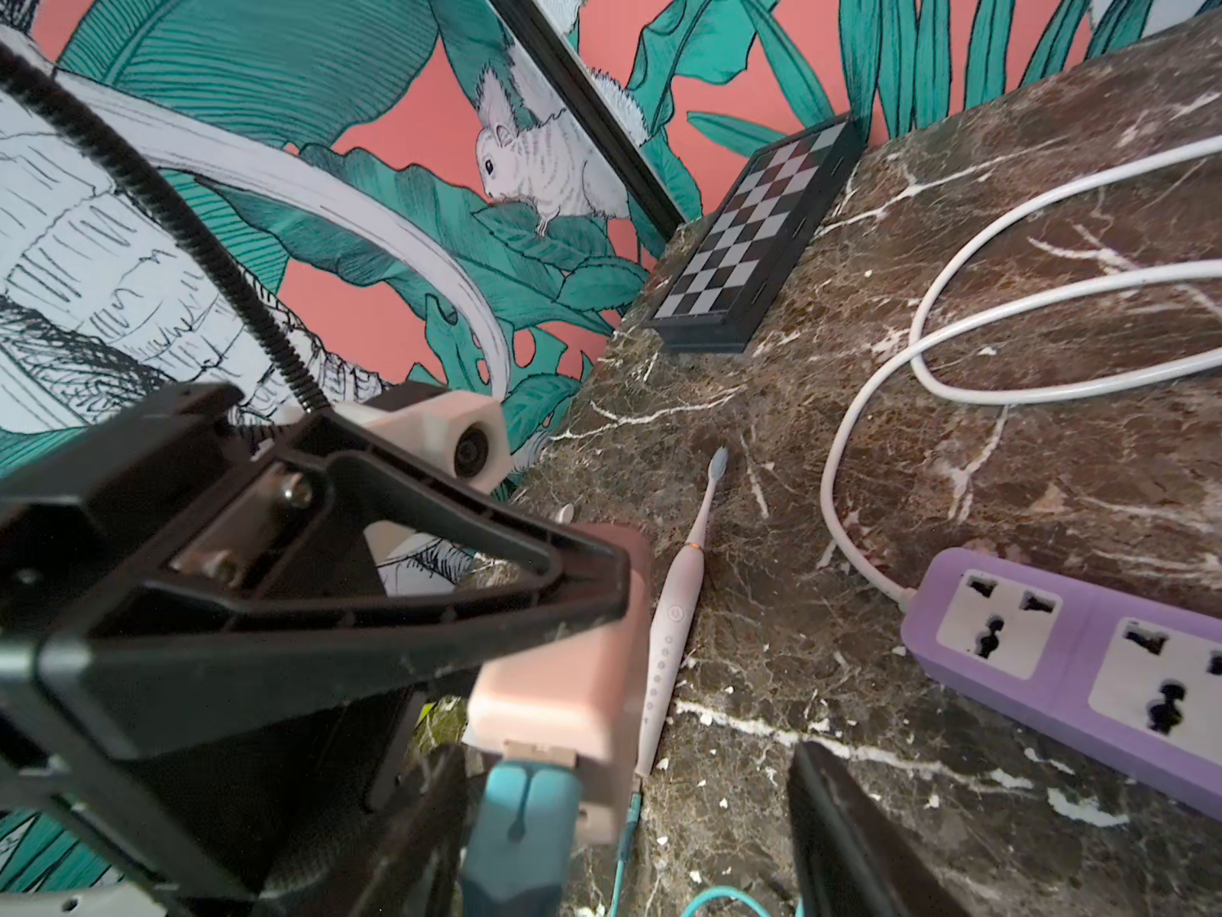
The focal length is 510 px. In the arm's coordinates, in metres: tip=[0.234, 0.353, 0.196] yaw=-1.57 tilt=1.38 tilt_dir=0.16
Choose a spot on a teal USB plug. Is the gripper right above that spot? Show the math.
Teal USB plug: pixel (523, 800)
Going straight down, the gripper lands at: (625, 765)
Error right in the image ≈ -0.005 m
Error up in the image ≈ -0.009 m
Image right, in the arm's axes = (cos(yaw), sin(yaw)) = (cos(-1.57), sin(-1.57)) = (0.001, -1.000)
Image up, in the arm's axes = (-sin(yaw), cos(yaw)) = (1.000, 0.001)
Move = error right * image right + error up * image up = -0.005 * (0.001, -1.000) + (-0.009) * (1.000, 0.001) = (-0.009, 0.005) m
Goal = tip + move = (0.234, 0.353) + (-0.009, 0.005) = (0.225, 0.358) m
Distance to move = sqrt((-0.009)^2 + 0.005^2) = 0.010 m
Lined up (within 0.02 m)? 0.010 < 0.02, so yes
